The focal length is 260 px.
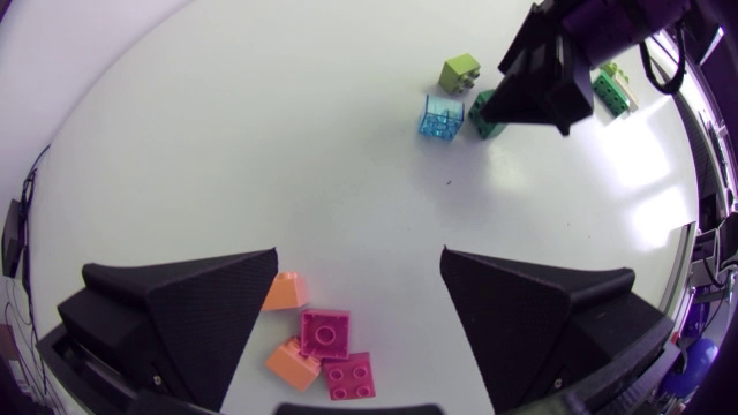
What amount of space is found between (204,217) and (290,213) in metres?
0.080

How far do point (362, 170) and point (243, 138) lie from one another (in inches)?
4.43

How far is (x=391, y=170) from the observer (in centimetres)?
20.6

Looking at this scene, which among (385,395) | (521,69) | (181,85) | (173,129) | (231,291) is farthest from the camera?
(181,85)

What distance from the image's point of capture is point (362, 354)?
0.523 feet

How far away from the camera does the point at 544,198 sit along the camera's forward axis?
0.193 metres

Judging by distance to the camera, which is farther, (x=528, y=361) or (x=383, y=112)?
(x=383, y=112)

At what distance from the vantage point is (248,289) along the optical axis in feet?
0.273

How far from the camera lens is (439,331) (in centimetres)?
16.7

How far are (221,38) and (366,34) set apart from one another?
191 mm

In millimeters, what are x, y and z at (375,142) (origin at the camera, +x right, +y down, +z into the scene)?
(15, -37, 214)

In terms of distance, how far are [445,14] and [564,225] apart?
28.3 centimetres

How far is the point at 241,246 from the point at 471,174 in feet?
0.641

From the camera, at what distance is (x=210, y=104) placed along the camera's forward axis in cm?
23.7

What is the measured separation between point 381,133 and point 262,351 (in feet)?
0.665

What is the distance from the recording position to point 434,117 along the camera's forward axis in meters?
0.192

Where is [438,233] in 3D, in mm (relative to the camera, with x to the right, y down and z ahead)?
(62, 35, 189)

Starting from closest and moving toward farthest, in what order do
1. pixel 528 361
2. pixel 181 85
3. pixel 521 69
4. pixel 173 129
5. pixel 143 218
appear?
pixel 528 361
pixel 521 69
pixel 143 218
pixel 173 129
pixel 181 85

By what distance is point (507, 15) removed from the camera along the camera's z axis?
27.6 cm

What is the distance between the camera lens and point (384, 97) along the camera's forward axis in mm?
228

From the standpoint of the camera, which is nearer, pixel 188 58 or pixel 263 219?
pixel 263 219

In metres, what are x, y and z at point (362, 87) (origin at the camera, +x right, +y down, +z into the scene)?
(0.006, -0.094, 0.233)

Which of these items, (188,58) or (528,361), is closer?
(528,361)
